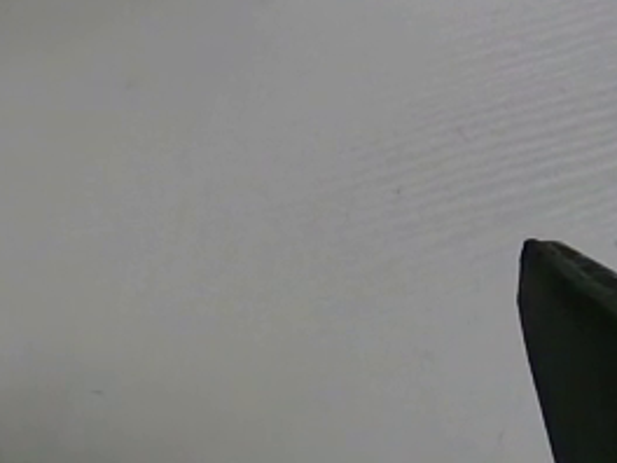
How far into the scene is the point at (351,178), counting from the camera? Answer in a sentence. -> It's about 36.9 cm away.
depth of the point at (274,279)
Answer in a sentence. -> That's 37.3 cm.
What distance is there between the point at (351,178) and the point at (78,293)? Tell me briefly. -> Somewhere around 12.0 cm.
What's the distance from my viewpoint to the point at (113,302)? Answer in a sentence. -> The depth is 37.2 cm.
